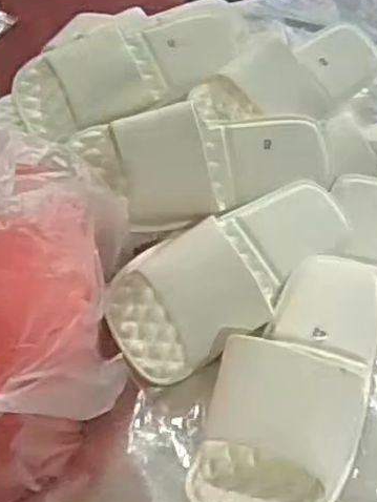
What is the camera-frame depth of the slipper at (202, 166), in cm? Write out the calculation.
Opposite edges: (109, 185), (319, 127)
Physical size across the line of sight ≈ 19.5 cm
Size in the image = √((319 - 109)² + (185 - 127)²) = 218 px
Focal length ≈ 690 px
Distance = focal length × physical size / size in the image = 690 × 19.5 / 218 = 61.7 cm
